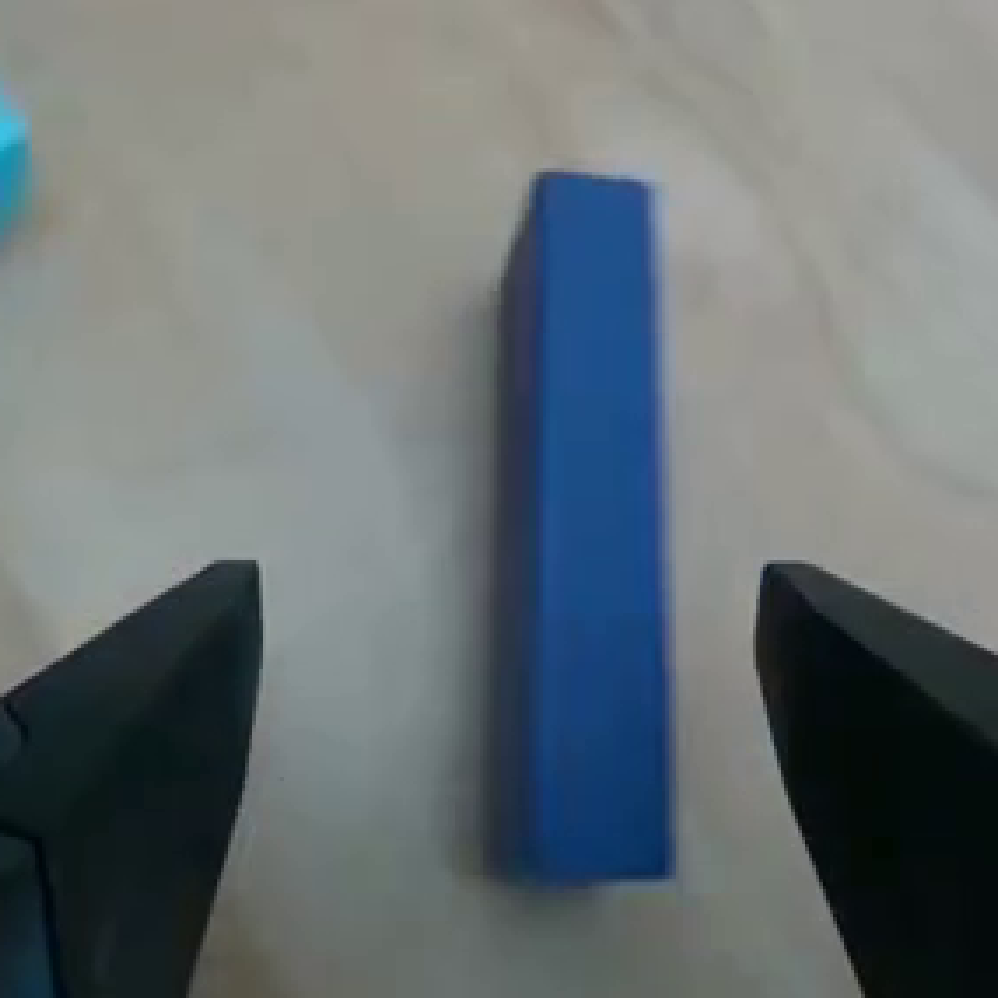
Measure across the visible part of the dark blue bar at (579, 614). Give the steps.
Actual size: about 7.5 cm
Endpoints: (579, 173), (579, 884)
Size in the image = 884 - 173 = 711 px
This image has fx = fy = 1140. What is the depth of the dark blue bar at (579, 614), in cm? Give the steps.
Distance = focal length * actual size / size in the image = 1140 * 7.5 / 711 = 12.0 cm
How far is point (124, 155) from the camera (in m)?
0.152
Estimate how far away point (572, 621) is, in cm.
11.1
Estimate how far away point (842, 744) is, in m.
0.088
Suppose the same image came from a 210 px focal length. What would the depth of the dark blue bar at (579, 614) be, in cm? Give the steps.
Distance = focal length * actual size / size in the image = 210 * 7.5 / 711 = 2.2 cm
